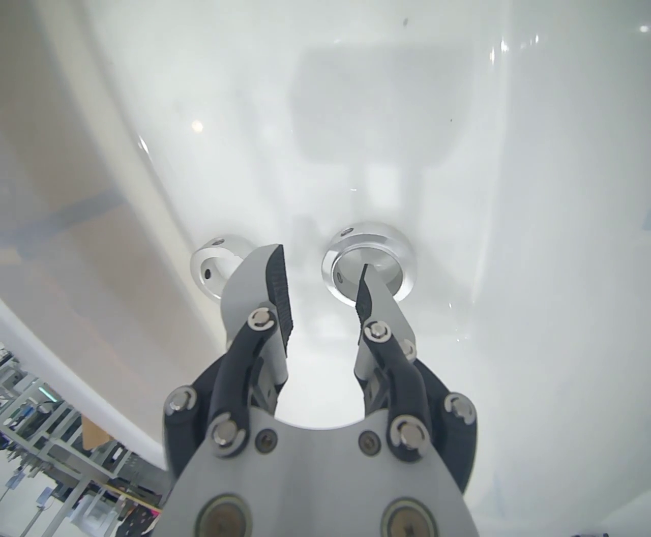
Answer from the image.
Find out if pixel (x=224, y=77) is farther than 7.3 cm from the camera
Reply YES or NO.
YES
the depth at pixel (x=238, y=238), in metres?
0.154
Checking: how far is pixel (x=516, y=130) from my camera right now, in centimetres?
9.0
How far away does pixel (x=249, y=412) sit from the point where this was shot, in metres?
0.065
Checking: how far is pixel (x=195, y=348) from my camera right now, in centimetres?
20.2
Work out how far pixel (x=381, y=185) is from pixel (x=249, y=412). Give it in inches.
4.2
